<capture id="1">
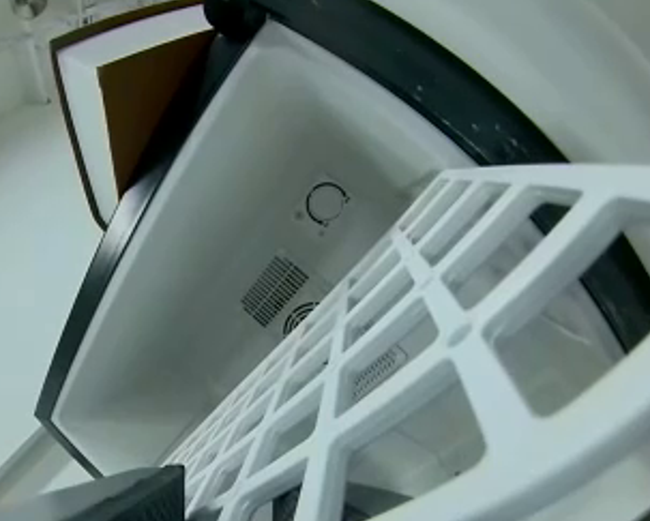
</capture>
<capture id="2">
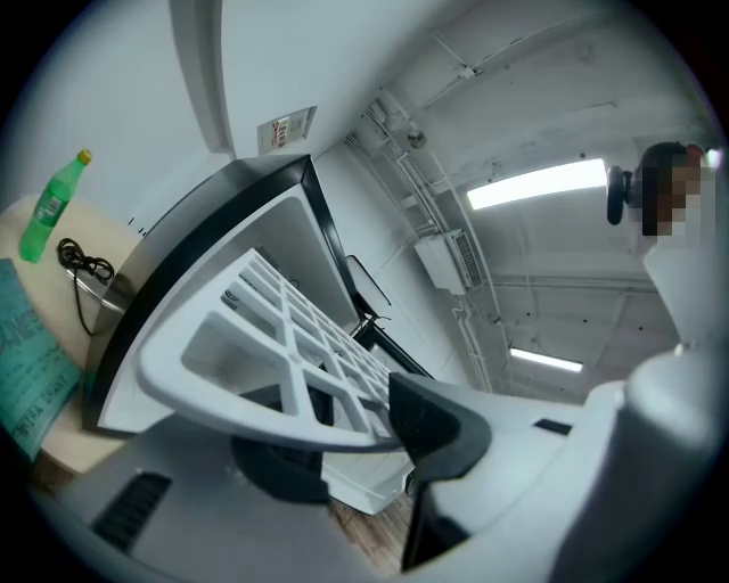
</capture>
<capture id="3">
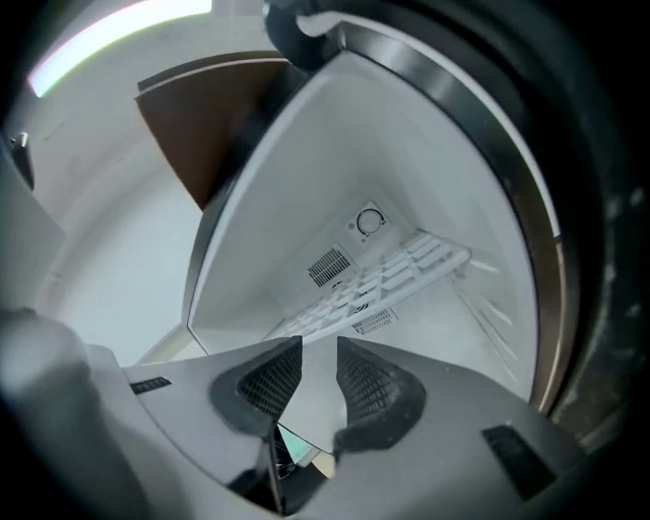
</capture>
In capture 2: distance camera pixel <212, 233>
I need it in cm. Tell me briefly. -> The camera is 11 cm from pixel <212, 233>.
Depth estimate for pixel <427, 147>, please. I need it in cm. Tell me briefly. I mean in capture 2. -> Looks like 138 cm.
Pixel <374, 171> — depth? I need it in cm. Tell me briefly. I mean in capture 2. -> Roughly 202 cm from the viewpoint.
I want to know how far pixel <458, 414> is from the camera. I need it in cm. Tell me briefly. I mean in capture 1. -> 37 cm from the camera.
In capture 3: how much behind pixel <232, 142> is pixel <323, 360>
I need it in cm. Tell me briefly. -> 30 cm.
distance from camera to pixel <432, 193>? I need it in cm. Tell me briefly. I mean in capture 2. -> Maybe 186 cm.
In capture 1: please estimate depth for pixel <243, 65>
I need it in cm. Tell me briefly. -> Close to 15 cm.
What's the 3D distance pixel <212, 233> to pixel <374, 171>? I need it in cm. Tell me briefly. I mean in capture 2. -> Roughly 245 cm in a straight line.
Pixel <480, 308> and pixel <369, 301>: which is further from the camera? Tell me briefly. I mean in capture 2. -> Pixel <480, 308>.
